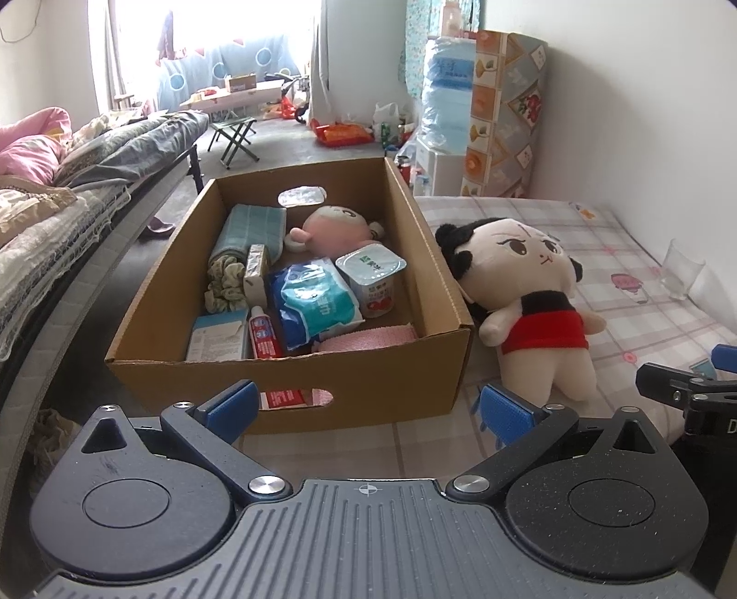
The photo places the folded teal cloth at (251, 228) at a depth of 0.471 m.
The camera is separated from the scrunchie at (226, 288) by 0.389 m.
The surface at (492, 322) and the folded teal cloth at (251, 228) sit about 0.355 m from each other.
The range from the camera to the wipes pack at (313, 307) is 0.343 m.
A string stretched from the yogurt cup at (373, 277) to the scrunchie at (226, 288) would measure 0.178 m.
